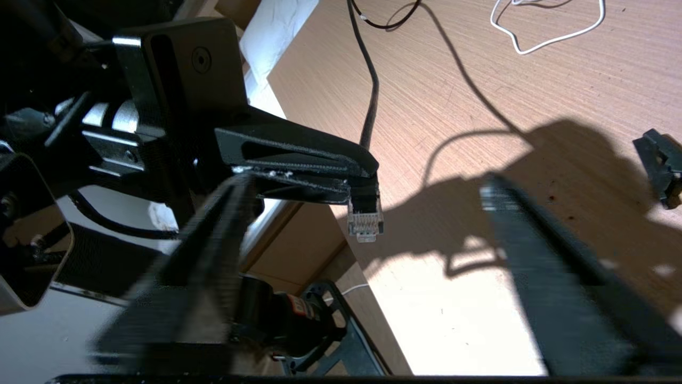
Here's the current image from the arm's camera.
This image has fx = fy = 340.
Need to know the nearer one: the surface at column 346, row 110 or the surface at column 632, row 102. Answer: The surface at column 632, row 102.
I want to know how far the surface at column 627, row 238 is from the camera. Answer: 24.4cm.
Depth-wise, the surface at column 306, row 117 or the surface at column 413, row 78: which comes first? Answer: The surface at column 413, row 78.
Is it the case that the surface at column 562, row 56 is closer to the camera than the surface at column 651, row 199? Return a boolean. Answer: False
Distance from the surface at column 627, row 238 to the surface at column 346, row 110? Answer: 43.3cm.
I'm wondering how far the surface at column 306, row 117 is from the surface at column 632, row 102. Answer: 52.7cm.
